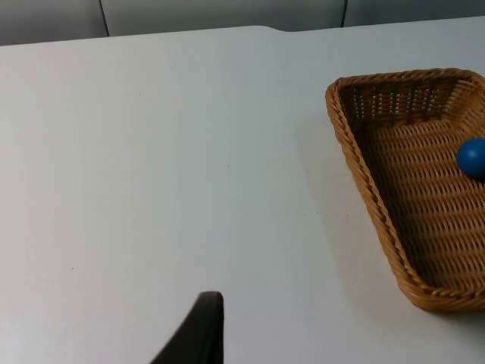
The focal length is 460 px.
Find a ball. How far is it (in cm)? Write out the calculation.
Position in the image: (472, 158)
Edges: (470, 139), (470, 177)
Apparent size = 177 − 139 = 38 px
True size ≈ 4.3 cm
Distance = focal length × true size / apparent size = 460 × 4.3 / 38 = 52.1 cm
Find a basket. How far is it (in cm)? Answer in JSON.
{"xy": [409, 189], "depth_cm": 51.2}
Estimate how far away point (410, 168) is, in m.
0.532
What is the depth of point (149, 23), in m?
0.793
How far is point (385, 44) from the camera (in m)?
0.725
